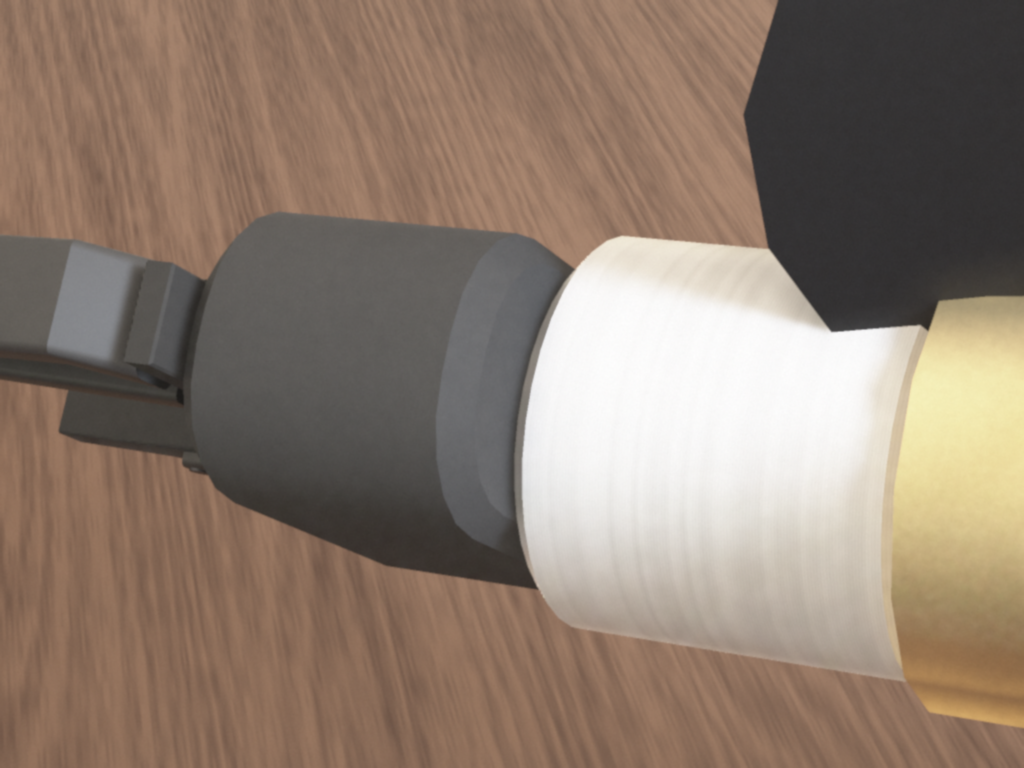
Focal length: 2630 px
Q1. Can you tell how far the spot at pixel x=399, y=339 is from the camera?
A. 7.7 in
B. 16.9 in
A1. B

Q2. From this vantage point, how far off is the spot at pixel x=351, y=53?
A. 15.7 in
B. 47.4 in
C. 27.3 in
A2. B

Q3. What's the range from the camera to the spot at pixel x=1001, y=446?
A. 30.6 in
B. 15.7 in
C. 8.0 in
A3. B

Q4. Any idea how far the spot at pixel x=375, y=449 is from the spot at pixel x=399, y=339?
A4. 0.7 in

Q5. Compute the depth of the spot at pixel x=375, y=449 in camera coordinates.
A. 4.4 in
B. 8.6 in
C. 16.9 in
D. 2.2 in
A5. C

Q6. Compute the depth of the spot at pixel x=897, y=528 in camera coordinates.
A. 15.9 in
B. 29.0 in
A6. A

Q7. Under 6.8 in from the camera, the spot at pixel x=886, y=363?
A. Yes
B. No
A7. B

